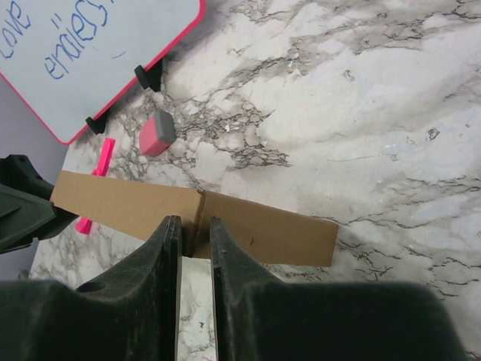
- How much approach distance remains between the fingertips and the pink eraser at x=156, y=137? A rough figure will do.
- 8 inches
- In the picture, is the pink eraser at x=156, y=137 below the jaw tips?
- nope
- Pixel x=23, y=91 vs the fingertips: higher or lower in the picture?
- higher
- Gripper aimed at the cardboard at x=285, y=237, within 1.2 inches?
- nope
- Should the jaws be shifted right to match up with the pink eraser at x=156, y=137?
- nope
